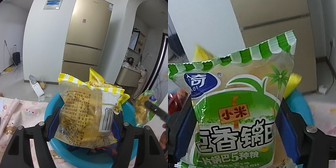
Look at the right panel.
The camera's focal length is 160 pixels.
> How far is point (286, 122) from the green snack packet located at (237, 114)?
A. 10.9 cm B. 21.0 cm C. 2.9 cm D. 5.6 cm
C
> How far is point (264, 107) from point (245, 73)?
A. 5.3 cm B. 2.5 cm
B
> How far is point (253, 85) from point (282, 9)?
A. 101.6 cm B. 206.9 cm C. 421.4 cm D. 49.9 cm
A
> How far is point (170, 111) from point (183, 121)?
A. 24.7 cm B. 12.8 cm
A
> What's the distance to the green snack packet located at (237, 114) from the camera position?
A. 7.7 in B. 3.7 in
B
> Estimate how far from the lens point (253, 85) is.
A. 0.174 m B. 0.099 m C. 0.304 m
B
